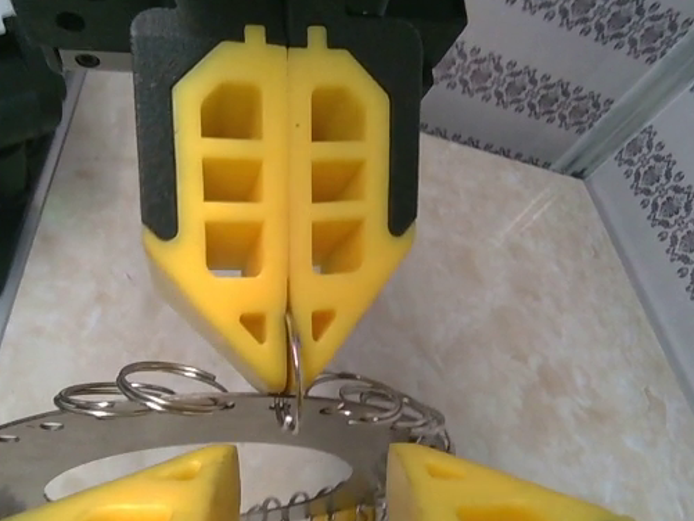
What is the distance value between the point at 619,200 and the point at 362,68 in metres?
0.851

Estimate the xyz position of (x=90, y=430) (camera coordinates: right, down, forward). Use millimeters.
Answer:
(-50, 33, 102)

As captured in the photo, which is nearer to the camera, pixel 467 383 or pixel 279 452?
pixel 279 452

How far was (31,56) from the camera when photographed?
1.096 ft

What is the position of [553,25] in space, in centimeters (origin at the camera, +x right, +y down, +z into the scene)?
(26.5, -30.3, 71.8)

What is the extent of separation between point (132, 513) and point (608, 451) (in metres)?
0.580

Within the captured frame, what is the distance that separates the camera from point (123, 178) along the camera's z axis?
49.0cm

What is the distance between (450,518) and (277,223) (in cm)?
5.5

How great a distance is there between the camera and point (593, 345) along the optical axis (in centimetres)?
63.6

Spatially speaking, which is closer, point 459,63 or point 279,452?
point 279,452

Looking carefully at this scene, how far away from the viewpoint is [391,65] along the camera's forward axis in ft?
0.332

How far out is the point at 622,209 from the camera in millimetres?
836

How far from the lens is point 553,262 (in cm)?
69.7

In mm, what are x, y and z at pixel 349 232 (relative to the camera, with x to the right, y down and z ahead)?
(0, -5, 106)

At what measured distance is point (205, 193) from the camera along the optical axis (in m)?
0.100

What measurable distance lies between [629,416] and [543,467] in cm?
15.1

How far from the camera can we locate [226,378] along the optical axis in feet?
1.374

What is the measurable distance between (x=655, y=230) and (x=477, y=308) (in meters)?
0.360

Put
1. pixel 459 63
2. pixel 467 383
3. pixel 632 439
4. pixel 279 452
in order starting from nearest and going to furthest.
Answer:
1. pixel 279 452
2. pixel 467 383
3. pixel 632 439
4. pixel 459 63

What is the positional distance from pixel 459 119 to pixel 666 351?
418 millimetres

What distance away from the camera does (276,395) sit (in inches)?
4.06

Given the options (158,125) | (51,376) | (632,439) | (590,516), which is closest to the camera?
(590,516)

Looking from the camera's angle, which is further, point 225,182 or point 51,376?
point 51,376
